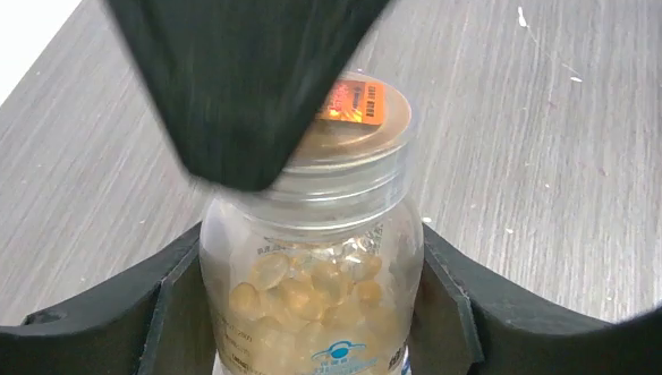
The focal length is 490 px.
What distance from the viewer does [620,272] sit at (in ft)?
1.135

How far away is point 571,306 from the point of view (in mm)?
342

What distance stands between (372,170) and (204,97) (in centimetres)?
3.4

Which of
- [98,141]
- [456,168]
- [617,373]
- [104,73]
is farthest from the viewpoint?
[104,73]

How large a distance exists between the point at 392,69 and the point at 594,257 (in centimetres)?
24.1

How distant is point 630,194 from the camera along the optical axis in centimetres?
37.1

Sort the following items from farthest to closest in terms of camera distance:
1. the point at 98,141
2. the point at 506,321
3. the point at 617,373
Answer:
the point at 98,141, the point at 506,321, the point at 617,373

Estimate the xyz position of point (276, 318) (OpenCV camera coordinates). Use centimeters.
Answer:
(-1.1, 2.5, 9.5)

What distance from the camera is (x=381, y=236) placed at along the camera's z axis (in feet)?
0.305

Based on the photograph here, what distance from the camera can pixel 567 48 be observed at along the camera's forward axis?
447 millimetres

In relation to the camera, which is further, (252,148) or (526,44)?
(526,44)

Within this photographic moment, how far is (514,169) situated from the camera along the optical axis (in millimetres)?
399

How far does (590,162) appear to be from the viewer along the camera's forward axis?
38.9cm

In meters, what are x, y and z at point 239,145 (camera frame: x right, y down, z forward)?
(-0.012, -0.005, 0.062)

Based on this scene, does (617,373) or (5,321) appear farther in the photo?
(5,321)

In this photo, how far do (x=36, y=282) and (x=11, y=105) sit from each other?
0.245 m

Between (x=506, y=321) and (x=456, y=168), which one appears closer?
(x=506, y=321)

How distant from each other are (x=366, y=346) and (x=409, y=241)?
23 millimetres

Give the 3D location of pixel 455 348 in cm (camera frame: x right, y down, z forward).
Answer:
(2.2, 2.9, 8.8)

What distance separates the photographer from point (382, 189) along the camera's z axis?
0.085m

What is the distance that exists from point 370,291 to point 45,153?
20.51 inches

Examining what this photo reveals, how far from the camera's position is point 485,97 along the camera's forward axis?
43.8 centimetres

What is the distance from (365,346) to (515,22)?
454mm
